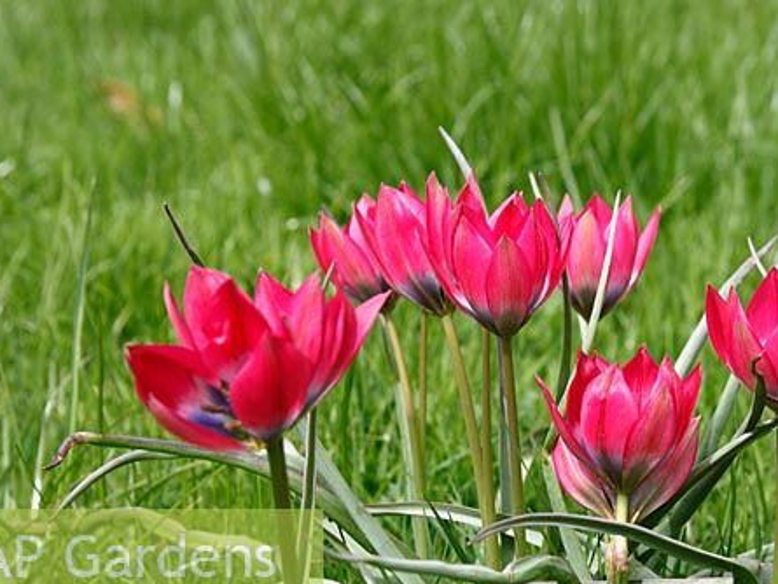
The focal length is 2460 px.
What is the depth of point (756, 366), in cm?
69.1
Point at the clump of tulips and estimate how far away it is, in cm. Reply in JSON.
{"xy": [637, 455], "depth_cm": 68.8}
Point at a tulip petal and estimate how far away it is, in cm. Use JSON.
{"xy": [180, 396], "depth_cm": 62.3}
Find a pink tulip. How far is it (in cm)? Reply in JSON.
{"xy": [247, 357], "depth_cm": 61.4}
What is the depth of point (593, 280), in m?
0.77
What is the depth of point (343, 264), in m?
0.76
